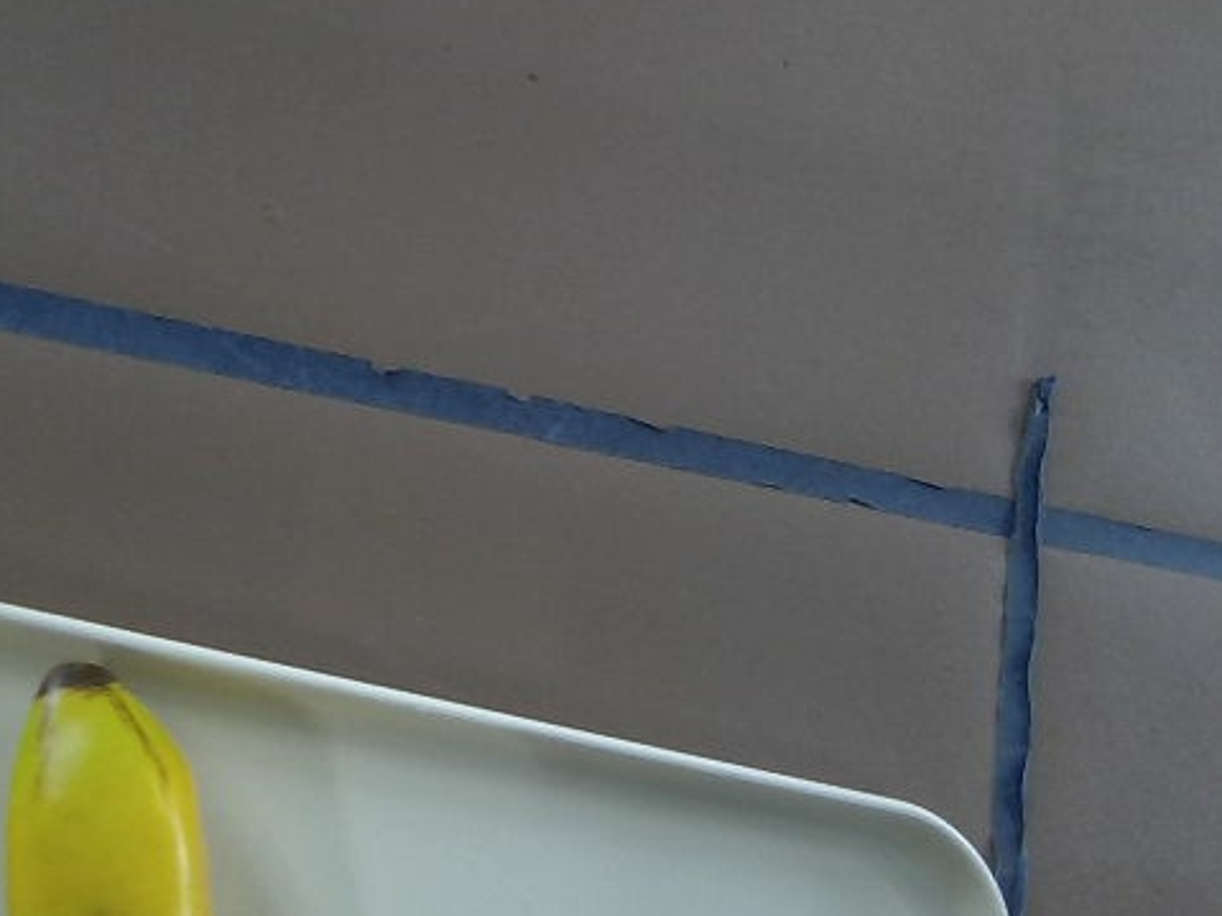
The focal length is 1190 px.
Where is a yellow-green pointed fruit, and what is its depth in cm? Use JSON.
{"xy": [105, 850], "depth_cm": 19.1}
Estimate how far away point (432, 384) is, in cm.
26.0
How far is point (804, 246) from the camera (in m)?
0.292
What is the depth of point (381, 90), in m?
0.269
